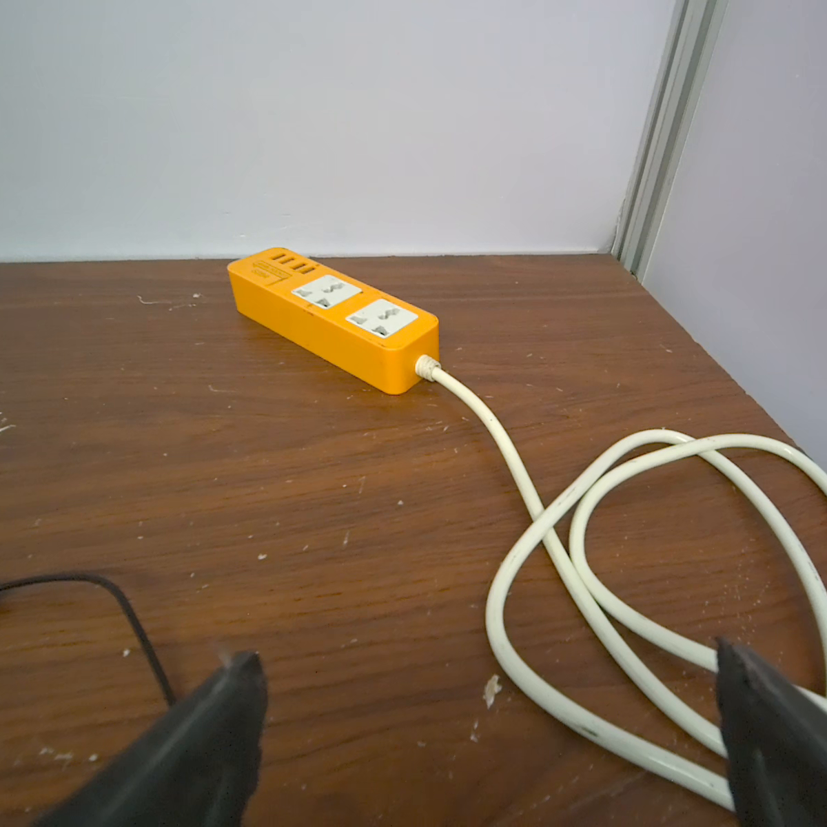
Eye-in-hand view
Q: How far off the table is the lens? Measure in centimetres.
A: Around 18.0 cm
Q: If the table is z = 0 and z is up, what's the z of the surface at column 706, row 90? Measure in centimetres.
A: Around 14.5 cm
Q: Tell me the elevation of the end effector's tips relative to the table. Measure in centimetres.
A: Around 8.1 cm
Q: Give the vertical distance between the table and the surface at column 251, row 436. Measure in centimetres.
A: Around 0.0 cm
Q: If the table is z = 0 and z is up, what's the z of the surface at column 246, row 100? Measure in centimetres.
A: Around 11.8 cm
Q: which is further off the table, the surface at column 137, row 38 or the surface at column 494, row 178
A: The surface at column 137, row 38
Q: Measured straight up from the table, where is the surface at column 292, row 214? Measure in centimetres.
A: Around 3.8 cm
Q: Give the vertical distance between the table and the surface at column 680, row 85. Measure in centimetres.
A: Around 14.5 cm
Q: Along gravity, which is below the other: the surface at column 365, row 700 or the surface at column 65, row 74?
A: The surface at column 365, row 700
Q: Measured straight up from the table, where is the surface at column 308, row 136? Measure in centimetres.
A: Around 9.6 cm
